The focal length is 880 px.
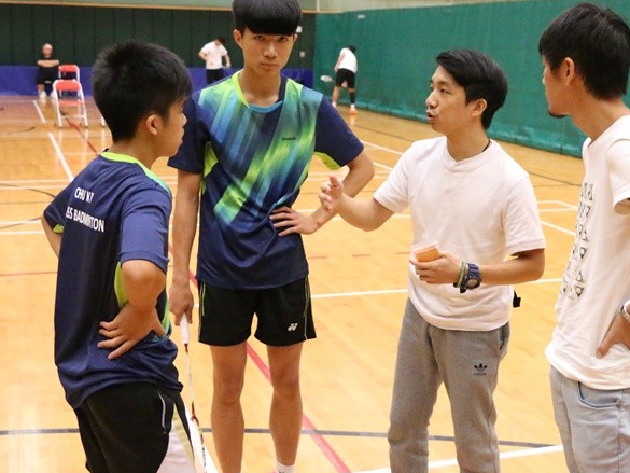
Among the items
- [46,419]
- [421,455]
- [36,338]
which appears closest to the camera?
[421,455]

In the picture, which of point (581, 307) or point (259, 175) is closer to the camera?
point (581, 307)

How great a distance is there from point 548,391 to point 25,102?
19676 millimetres

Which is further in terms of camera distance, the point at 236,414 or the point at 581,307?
the point at 236,414

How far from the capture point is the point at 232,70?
22.2 metres

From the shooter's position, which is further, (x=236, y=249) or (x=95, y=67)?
(x=236, y=249)

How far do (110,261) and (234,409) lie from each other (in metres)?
1.13

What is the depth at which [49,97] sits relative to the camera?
23003mm

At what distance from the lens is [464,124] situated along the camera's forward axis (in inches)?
97.2

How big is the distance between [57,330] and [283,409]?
1112 millimetres

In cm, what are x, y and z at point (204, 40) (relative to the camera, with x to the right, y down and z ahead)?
(-312, -552, 2485)

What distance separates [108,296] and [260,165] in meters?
0.89

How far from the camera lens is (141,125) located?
6.85ft

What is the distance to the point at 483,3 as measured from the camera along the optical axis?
1486 cm

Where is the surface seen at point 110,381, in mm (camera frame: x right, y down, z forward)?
(-461, 328, 2018)

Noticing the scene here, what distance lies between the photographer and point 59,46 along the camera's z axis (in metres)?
24.0

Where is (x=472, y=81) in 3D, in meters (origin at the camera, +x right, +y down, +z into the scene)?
(0.44, -0.44, 2.46)

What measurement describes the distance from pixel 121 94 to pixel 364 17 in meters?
19.2

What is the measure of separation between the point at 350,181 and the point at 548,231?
516 cm

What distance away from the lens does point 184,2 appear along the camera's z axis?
78.5ft

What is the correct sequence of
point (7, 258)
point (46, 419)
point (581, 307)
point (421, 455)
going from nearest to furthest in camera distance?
point (581, 307) < point (421, 455) < point (46, 419) < point (7, 258)

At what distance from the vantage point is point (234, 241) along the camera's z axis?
2770 millimetres

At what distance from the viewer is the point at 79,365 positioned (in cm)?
205
